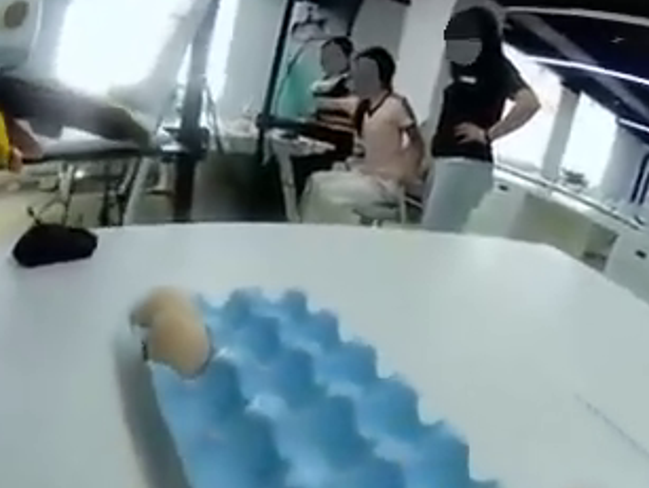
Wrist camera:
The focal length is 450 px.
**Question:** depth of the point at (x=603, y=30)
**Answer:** It's 368.5 centimeters away.

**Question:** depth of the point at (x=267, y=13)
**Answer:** It's 421.4 centimeters away.

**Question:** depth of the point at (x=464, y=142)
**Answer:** It's 182.6 centimeters away.

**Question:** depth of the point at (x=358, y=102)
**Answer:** It's 246.2 centimeters away.

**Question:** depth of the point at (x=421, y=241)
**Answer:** It's 74.3 centimeters away.

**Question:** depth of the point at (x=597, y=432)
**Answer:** It's 30.0 centimeters away.

